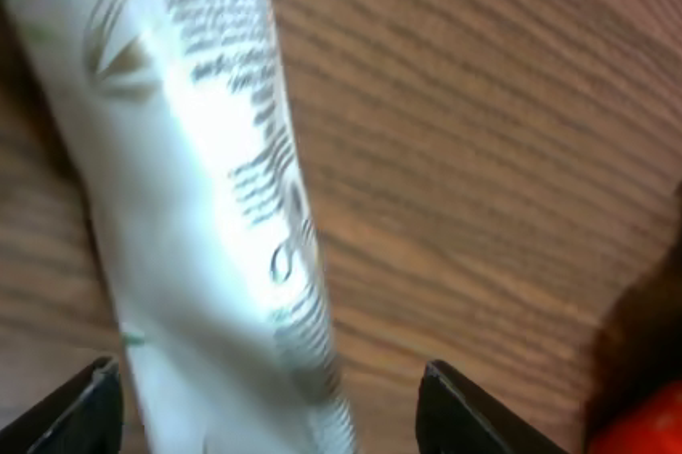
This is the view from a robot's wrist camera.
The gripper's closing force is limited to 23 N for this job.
Query: which direction should the robot hand go, and how much, to face the white pouch at pixel x=211, y=185 straight on
(in mm) Reply in plain English.
Result: Lining the jaws up with the white pouch at pixel x=211, y=185 requires a translation of 10 mm left and 36 mm up.
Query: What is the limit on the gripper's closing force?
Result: The closing force is limited to 23 N.
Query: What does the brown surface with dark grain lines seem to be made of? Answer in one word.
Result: Wood
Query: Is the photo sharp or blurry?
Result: Blurry, with soft detail
Query: Along the tool's pointing axis, how far past the tip is the white pouch at pixel x=211, y=185, in mm? Reply in plain English.
Result: Measured along the approach axis, the fingertips are short of the white pouch at pixel x=211, y=185 by 9 mm.
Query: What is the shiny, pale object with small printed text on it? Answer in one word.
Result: Packet
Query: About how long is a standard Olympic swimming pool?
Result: A standard Olympic swimming pool is 50 metres long.
